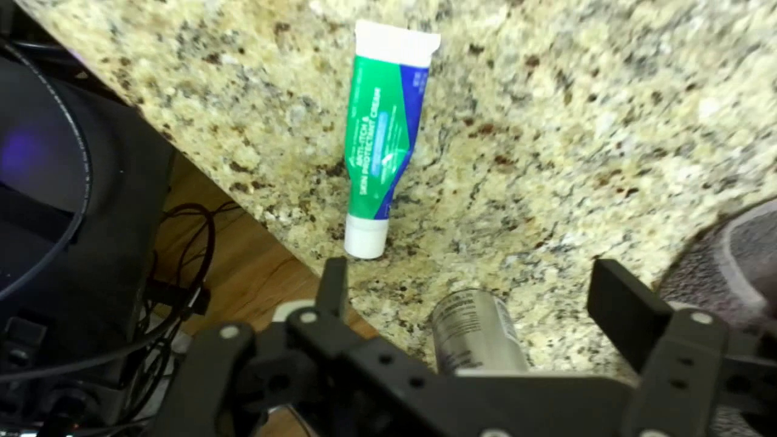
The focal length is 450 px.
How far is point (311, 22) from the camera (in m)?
0.202
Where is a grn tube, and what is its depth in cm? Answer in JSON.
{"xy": [395, 49], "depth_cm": 20.0}
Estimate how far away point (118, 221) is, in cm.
39.6
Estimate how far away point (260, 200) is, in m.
0.252
